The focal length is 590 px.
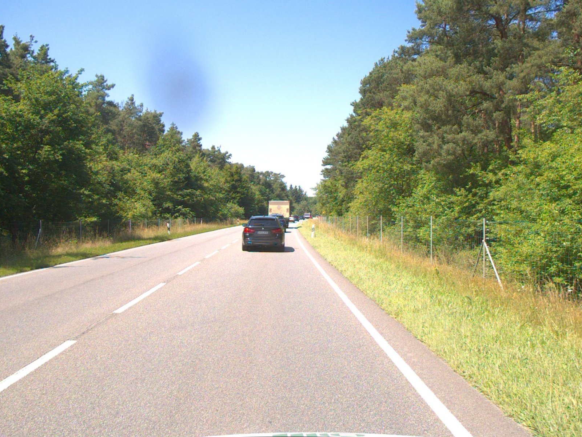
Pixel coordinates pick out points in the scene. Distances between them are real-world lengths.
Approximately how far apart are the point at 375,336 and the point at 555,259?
9808 millimetres

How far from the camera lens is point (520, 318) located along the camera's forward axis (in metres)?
8.88

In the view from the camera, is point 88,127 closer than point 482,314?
No

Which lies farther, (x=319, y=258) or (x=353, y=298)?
(x=319, y=258)

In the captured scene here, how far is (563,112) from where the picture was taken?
73.4 ft

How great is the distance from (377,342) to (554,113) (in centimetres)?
1867

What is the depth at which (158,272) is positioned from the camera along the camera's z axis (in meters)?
15.7

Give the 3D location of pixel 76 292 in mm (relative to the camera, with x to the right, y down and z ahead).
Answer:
(-4209, 1378, 11498)

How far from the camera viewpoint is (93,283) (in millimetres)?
12976

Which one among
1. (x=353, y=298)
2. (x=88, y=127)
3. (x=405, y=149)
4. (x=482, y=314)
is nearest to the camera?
(x=482, y=314)

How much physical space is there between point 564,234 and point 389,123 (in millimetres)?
26238

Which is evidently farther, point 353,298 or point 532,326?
point 353,298

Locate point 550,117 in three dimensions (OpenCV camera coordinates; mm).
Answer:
(9686, -3595, 21964)

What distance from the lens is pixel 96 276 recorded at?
14379 millimetres

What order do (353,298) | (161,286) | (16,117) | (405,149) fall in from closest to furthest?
(353,298) → (161,286) → (16,117) → (405,149)

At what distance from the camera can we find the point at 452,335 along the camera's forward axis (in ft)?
22.9

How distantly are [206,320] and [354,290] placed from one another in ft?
14.3

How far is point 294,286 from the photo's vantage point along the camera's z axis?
42.3 feet

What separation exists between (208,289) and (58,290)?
9.79 feet

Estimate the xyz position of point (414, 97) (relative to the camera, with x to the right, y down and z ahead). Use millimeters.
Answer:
(6647, -6207, 31665)

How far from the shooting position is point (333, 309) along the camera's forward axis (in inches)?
379

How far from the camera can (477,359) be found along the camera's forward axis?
19.7ft

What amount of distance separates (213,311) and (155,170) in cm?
7225
